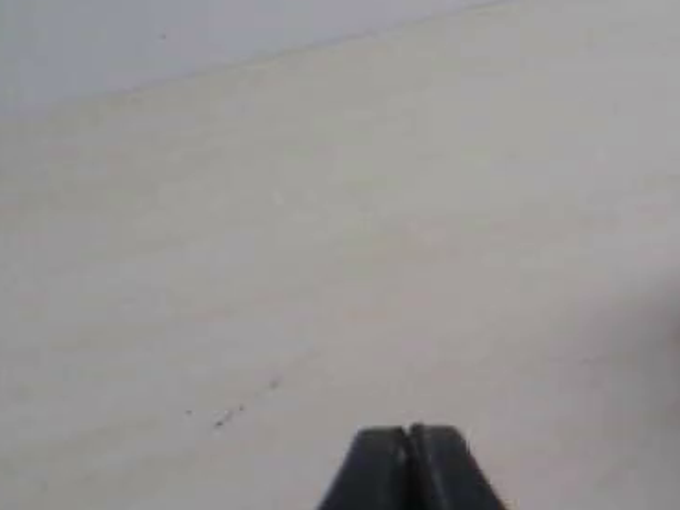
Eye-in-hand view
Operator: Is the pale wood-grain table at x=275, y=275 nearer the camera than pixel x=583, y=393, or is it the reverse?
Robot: pixel x=583, y=393
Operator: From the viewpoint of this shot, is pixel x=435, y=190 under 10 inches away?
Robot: no
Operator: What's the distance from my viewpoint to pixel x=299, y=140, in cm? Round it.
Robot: 55
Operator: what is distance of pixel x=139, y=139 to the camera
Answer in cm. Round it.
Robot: 59
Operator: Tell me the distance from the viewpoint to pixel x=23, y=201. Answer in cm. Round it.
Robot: 55
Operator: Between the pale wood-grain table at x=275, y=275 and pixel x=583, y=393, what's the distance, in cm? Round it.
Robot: 16
